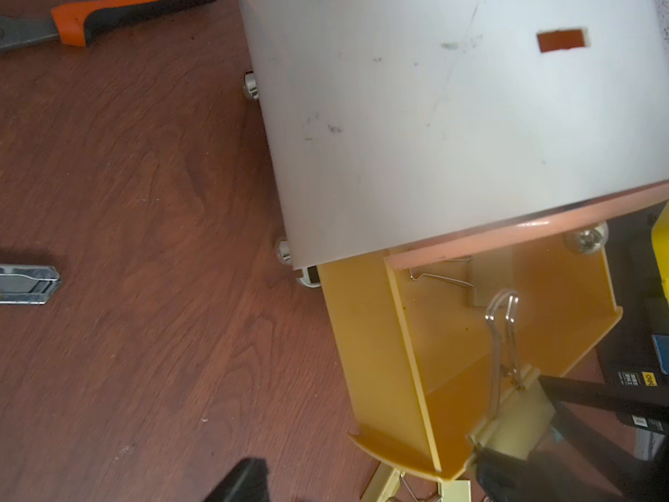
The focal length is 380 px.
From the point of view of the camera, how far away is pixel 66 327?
262mm

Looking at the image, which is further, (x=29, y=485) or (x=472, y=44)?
(x=29, y=485)

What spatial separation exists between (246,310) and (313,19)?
20.7 cm

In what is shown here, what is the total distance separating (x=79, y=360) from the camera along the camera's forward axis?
264mm

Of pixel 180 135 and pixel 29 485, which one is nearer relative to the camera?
pixel 29 485

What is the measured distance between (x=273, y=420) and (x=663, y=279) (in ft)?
1.60

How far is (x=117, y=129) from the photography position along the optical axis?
28.3 centimetres

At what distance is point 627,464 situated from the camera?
0.14 metres

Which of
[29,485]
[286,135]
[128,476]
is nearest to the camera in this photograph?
[286,135]

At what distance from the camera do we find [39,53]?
0.27 meters

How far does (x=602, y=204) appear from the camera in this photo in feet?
0.42

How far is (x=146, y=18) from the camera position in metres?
0.29

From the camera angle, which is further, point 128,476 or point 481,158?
point 128,476

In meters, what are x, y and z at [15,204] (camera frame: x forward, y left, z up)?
(0.256, 0.180, 0.026)

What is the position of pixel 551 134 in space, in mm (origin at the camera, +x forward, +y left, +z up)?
(129, -81, 41)

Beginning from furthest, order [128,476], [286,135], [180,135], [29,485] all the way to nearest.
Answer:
[180,135] > [128,476] > [29,485] > [286,135]

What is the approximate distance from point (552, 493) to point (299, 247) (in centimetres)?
15.5

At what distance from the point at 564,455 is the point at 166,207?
0.34m

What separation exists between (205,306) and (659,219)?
1.744 feet

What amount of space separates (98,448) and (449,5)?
0.30 m

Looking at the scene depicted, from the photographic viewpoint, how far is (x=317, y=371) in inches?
13.25

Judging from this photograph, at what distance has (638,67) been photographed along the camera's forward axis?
0.14 metres

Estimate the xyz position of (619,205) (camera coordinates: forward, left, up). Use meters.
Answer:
(0.130, -0.111, 0.017)
